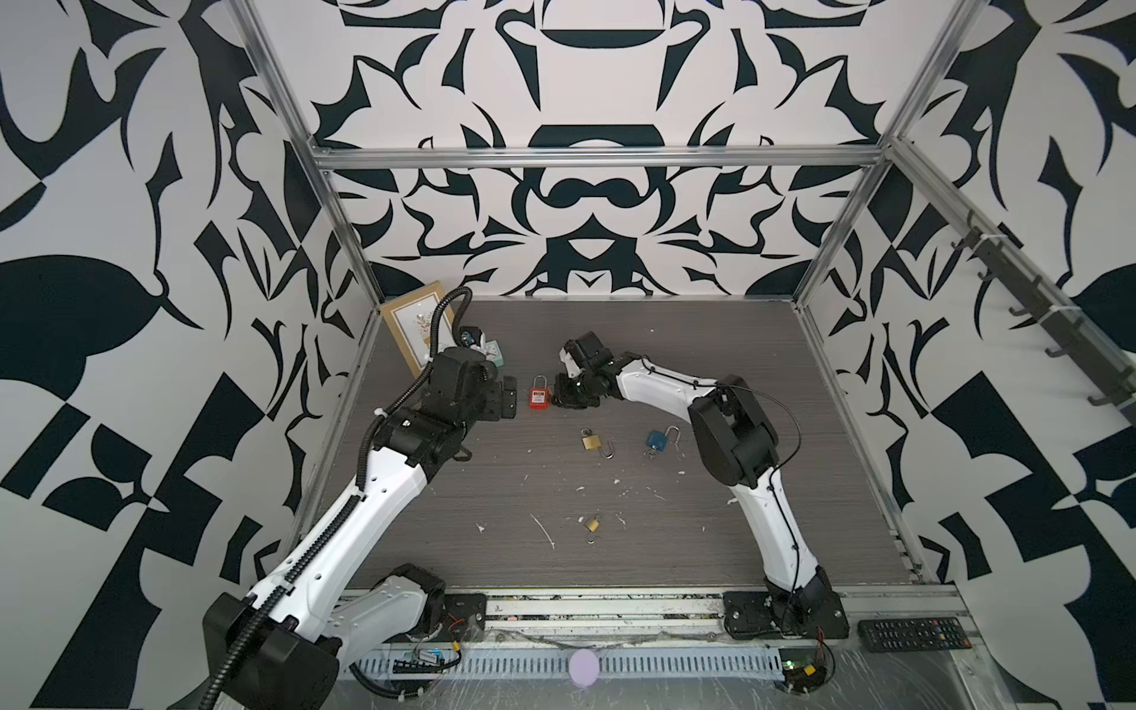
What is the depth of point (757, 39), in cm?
80.7
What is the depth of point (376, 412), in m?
0.553
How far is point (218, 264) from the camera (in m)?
0.720
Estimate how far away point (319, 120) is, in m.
0.906
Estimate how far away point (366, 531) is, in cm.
45.5
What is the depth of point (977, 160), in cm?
75.3
